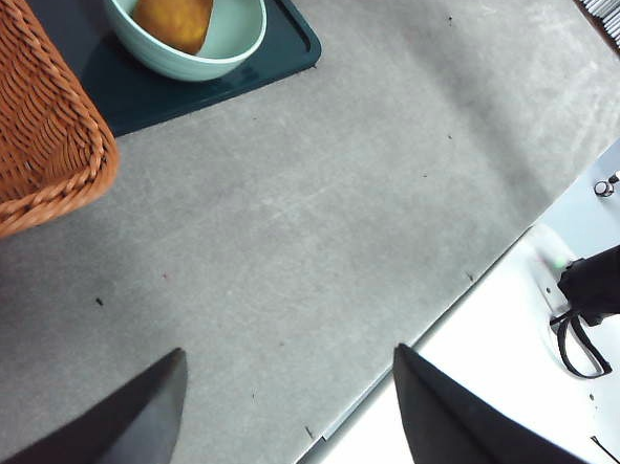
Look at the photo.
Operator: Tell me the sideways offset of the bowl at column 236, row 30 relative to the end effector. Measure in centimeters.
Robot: 4.6 cm left
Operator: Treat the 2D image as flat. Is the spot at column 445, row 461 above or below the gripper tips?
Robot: below
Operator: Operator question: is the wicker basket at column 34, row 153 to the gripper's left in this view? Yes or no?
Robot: yes
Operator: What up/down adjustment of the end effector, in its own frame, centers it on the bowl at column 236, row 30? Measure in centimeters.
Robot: 9.8 cm up
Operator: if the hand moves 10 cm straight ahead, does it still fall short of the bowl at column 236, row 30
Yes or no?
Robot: yes
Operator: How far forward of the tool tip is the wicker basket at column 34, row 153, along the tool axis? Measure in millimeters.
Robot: about 184 mm
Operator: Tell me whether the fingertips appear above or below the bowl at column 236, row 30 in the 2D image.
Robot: below
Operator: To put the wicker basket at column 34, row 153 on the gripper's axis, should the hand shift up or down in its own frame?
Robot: up
